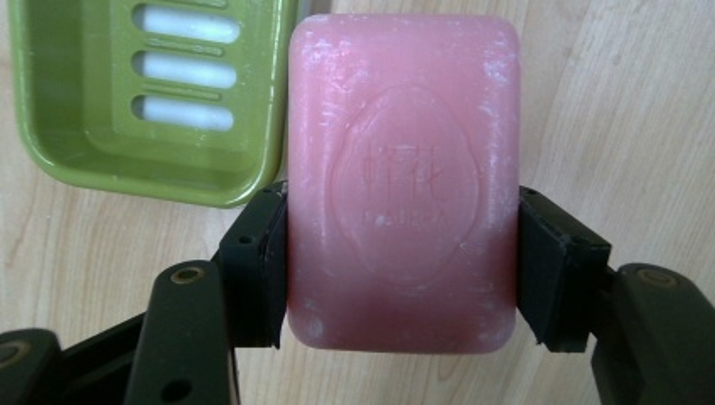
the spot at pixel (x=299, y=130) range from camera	2.8 inches
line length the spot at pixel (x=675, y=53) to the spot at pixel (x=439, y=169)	5.9 inches
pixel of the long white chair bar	long white chair bar not found
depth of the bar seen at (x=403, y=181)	2.7 inches
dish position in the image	(x=83, y=102)
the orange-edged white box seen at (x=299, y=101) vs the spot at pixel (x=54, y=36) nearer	no orange-edged white box in this image
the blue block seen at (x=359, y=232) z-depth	no blue block in view
